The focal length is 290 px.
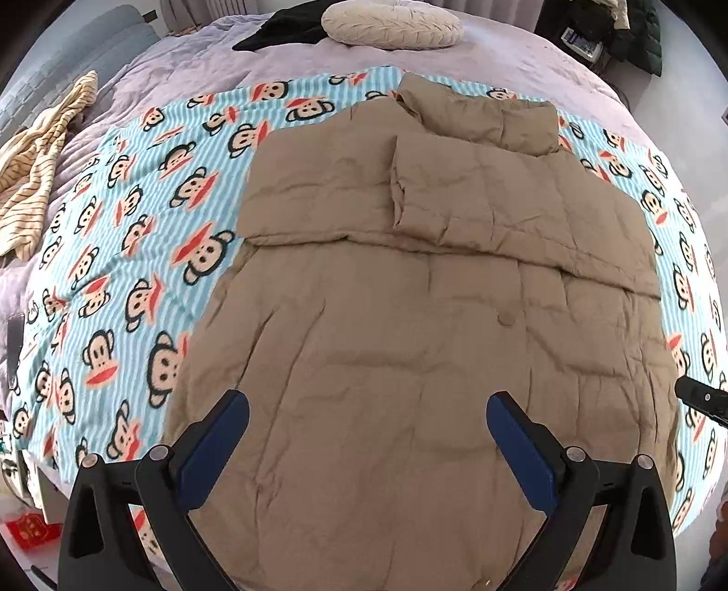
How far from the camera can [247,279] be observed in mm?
265

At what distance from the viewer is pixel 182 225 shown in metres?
0.33

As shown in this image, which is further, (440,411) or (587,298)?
(587,298)

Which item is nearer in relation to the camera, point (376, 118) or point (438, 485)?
point (438, 485)

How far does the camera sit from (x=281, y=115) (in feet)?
1.30

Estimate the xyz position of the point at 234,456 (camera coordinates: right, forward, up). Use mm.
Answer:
(-108, 191, -131)

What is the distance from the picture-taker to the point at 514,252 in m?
0.26

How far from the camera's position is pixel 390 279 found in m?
0.25

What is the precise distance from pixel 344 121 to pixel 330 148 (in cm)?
5.4

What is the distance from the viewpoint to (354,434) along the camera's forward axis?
0.630ft

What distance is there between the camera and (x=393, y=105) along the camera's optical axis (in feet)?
1.08

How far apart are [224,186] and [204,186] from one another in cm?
3.6

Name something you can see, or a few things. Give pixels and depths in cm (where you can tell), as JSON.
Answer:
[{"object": "monkey-print blanket", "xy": [131, 216], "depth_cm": 34.5}, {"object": "lilac bedspread", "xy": [201, 64]}, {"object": "striped yellow garment", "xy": [35, 165]}, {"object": "black garment", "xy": [284, 27]}, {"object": "round cream cushion", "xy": [390, 22]}, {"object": "tan padded coat", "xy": [409, 318], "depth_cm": 23.3}]

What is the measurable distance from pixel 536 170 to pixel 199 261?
16.57 inches

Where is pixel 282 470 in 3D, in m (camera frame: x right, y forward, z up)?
(-0.063, 0.184, -0.134)

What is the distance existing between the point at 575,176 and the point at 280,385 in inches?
16.57

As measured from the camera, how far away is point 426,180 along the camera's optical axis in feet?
0.89

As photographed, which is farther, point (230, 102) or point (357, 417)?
point (230, 102)
